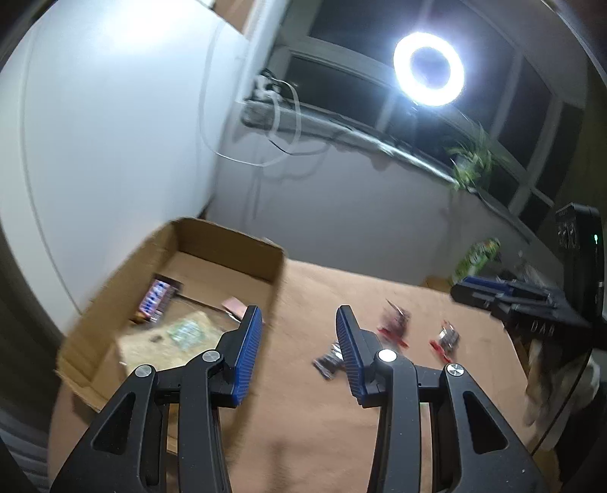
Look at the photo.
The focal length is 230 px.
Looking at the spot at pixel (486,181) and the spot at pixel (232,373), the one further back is the spot at pixel (486,181).
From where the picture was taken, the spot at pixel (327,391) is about 22.8 cm away.
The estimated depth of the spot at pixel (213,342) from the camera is 20.0 cm.
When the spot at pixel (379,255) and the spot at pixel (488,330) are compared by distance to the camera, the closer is the spot at pixel (488,330).
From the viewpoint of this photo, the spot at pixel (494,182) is 139.9 cm away.
